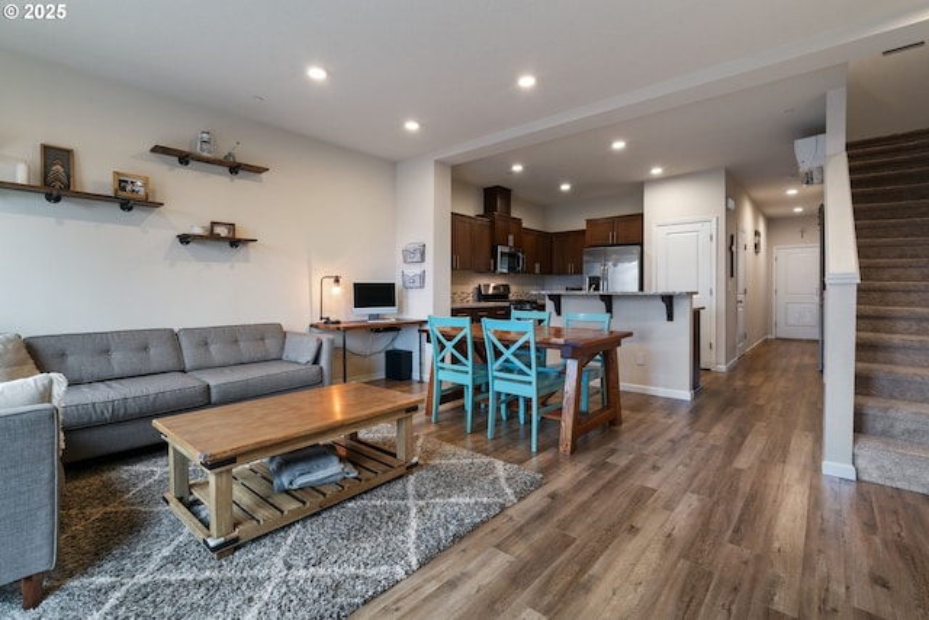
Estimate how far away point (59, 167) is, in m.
3.102
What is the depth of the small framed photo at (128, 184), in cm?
340.4
